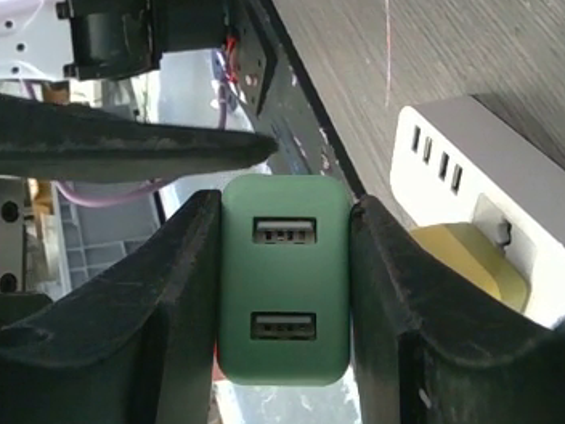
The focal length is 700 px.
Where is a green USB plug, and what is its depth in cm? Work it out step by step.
Pixel: (284, 212)
Opposite edges: (282, 385), (285, 176)
Span in pixels = √((285 - 282)² + (385 - 176)²) = 209 px
Actual span ≈ 3.9 cm
Distance = focal length × actual span / span in pixels = 700 × 3.9 / 209 = 13.1 cm
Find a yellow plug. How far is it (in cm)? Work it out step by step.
Pixel: (455, 241)
Opposite edges: (432, 226), (529, 293)
Span in pixels = √((529 - 432)² + (293 - 226)²) = 118 px
Actual span ≈ 4.0 cm
Distance = focal length × actual span / span in pixels = 700 × 4.0 / 118 = 23.7 cm
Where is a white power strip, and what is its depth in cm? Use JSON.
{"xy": [474, 175], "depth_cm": 25.8}
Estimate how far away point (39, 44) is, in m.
0.512
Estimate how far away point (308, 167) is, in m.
0.501
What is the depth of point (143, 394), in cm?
6.6
